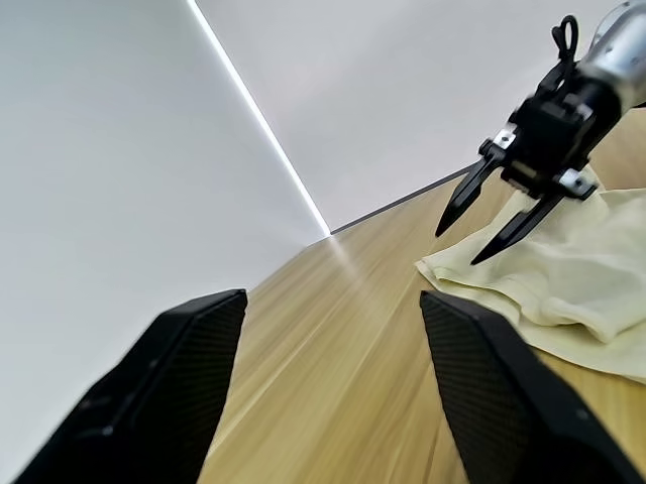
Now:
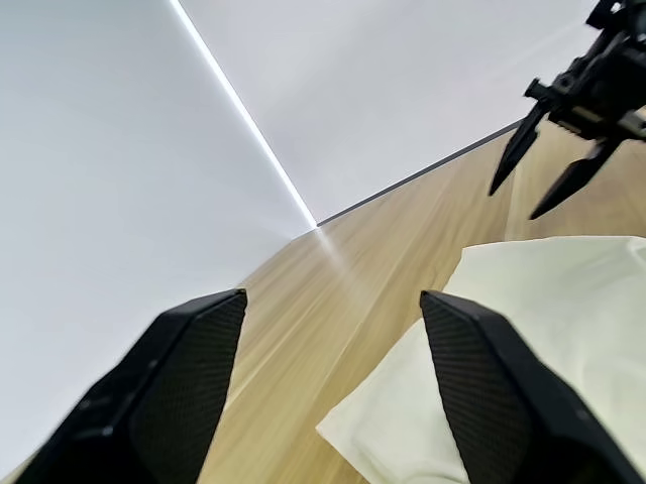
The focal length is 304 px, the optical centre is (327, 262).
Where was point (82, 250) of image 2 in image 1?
[106, 252]
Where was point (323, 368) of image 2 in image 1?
[344, 375]
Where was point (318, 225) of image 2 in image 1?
[332, 233]
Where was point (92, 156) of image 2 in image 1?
[118, 162]
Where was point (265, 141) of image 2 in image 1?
[283, 150]
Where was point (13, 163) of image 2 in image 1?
[44, 167]
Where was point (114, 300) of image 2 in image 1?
[134, 302]
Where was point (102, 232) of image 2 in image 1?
[125, 235]
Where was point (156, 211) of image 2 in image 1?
[177, 215]
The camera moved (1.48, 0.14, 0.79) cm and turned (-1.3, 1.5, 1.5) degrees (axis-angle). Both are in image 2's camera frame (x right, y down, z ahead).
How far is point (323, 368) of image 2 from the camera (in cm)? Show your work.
Match in image 1: (344, 375)
Lens distortion: small
With the camera's turn undone = (344, 375) rotated by (1.3, -1.5, -1.5) degrees = (339, 367)
Disparity in x = 339 − 323 = 16 px
Pixels from centre = 339 − 327 = 12 px
Depth = (focal length × move right − pixels from centre × move ahead) ÷ disparity = (304 × 1.48 − 12 × 0.79) ÷ 16 = (449.92 − 9.48) ÷ 16 = 440.44 ÷ 16 = 27.5 cm
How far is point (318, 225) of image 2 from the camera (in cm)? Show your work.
Match in image 1: (332, 233)
Lens distortion: small
With the camera's turn undone = (332, 233) rotated by (1.3, -1.5, -1.5) degrees = (323, 226)
Disparity in x = 323 − 318 = 5 px, too small to triangulate
Estimated depth ≈ 94.8 cm
